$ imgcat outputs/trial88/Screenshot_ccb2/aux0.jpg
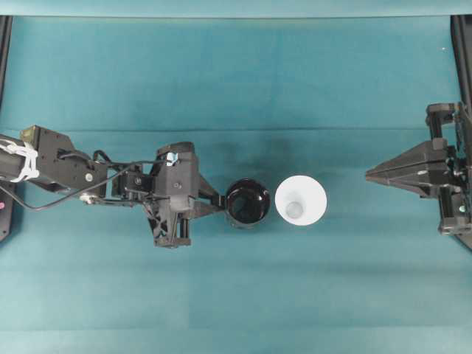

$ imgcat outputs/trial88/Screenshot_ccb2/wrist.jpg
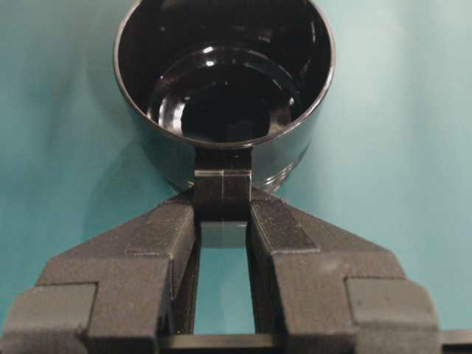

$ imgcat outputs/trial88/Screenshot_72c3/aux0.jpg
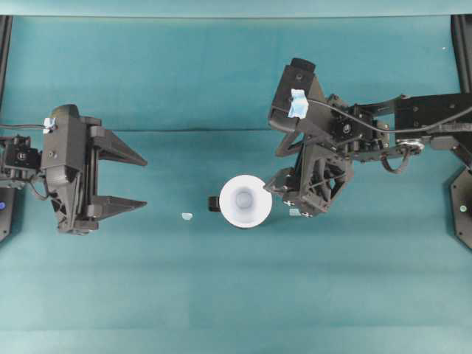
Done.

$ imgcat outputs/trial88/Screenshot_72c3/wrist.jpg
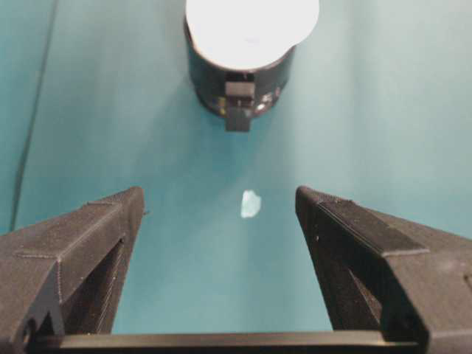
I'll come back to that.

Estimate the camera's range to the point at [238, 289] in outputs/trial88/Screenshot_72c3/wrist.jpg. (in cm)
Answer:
About 28.7 cm
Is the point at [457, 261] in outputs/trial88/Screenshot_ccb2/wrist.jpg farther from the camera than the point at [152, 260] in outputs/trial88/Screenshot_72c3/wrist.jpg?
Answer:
No
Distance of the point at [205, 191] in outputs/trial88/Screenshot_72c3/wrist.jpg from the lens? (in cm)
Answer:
About 31.3 cm
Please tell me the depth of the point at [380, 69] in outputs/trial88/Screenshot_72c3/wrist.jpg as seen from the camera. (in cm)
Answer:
About 35.4 cm
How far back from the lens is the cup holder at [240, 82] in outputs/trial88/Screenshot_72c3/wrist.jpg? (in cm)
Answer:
About 27.9 cm
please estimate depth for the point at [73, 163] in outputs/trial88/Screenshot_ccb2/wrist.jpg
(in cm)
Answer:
About 20.7 cm
